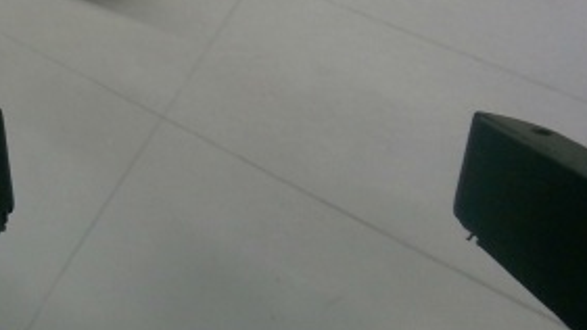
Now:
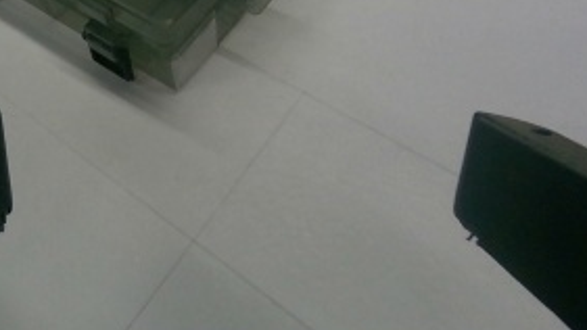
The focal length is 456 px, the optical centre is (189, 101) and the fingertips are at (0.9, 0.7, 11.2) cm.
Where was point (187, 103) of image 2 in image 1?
out of view
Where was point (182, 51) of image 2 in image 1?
out of view
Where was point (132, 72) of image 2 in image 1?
out of view
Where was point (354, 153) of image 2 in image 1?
[309, 22]
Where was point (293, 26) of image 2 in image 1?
out of view
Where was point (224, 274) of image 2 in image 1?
[195, 142]
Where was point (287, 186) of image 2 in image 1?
[248, 58]
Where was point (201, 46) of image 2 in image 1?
out of view
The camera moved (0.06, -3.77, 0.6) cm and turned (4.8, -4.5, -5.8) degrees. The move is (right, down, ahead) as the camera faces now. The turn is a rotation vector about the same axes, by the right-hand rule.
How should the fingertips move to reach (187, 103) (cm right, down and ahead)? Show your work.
In image 1: out of view, so can't triangulate
Estimated depth ≈ 23.6 cm
Right of the camera = (x - centre x) × depth / focal length = (187 - 189) × 23.6 / 456 = -0.1 cm
Down from the camera = (y - centre y) × depth / focal length = (103 - 101) × 23.6 / 456 = 0.1 cm
From the fingertips = (right, down, depth) - fingertips = (-0.1, 0.1, 23.6) - (0.9, 0.7, 11.2) = (-1.0, -0.6, 12.4) cm
Is that point where the fingertips would close? no
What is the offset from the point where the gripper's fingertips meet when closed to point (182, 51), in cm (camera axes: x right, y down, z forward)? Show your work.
In image 1: out of view, so can't triangulate
Estimated depth ≈ 21.2 cm
Right of the camera = (x - centre x) × depth / focal length = (182 - 189) × 21.2 / 456 = -0.3 cm
Down from the camera = (y - centre y) × depth / focal length = (51 - 101) × 21.2 / 456 = -2.3 cm
From the fingertips = (right, down, depth) - fingertips = (-0.3, -2.3, 21.2) - (0.9, 0.7, 11.2) = (-1.2, -3.0, 10.0) cm
Is that point where the fingertips would close? no
